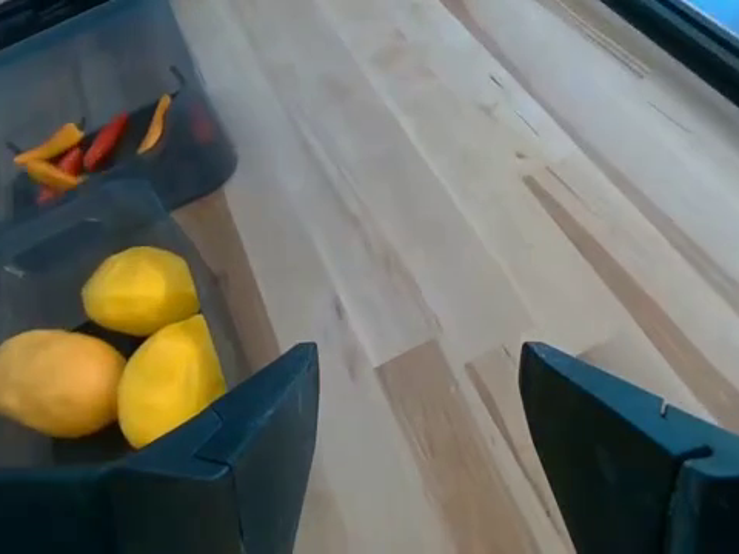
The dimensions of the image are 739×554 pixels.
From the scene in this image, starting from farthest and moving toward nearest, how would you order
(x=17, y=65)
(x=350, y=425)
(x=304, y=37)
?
1. (x=304, y=37)
2. (x=17, y=65)
3. (x=350, y=425)

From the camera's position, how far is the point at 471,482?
9.31 inches

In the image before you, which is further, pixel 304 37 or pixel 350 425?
pixel 304 37

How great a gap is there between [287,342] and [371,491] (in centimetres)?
9.6

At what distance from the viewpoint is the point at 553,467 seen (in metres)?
0.090

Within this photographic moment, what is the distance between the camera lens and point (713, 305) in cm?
25.1

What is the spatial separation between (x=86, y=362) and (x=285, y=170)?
178 mm

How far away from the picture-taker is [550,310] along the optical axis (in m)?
0.269

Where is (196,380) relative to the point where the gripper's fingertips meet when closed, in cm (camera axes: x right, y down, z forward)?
(-9.6, 3.1, 13.3)

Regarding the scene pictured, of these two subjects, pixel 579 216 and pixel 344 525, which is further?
pixel 579 216

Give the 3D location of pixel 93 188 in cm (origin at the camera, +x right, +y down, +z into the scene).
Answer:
(-15.0, -4.8, 27.4)

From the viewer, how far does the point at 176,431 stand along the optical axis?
0.225 feet

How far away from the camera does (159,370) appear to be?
0.243 m

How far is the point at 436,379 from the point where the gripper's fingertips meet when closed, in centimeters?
16.1

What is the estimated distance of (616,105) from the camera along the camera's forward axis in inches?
12.79

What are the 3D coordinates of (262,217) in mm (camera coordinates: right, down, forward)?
(-72, -40, 343)

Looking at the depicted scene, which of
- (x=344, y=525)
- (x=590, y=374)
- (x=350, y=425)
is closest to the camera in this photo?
(x=590, y=374)

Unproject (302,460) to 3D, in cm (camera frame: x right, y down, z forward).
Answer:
(-1.2, 3.3, 9.0)

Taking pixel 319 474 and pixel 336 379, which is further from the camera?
pixel 336 379

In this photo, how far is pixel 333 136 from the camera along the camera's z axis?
1.198 ft

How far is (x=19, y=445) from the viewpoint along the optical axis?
0.272 metres

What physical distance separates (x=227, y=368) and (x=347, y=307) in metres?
0.076

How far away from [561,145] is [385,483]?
23.1 cm

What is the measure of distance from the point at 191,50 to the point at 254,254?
24.7 centimetres

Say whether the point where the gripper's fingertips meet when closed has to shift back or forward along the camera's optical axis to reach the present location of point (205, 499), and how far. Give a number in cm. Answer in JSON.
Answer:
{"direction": "back", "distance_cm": 5.6}

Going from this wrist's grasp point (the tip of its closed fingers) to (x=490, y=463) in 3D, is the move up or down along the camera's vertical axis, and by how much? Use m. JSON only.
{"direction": "down", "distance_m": 0.071}

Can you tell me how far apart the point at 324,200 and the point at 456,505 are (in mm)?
203
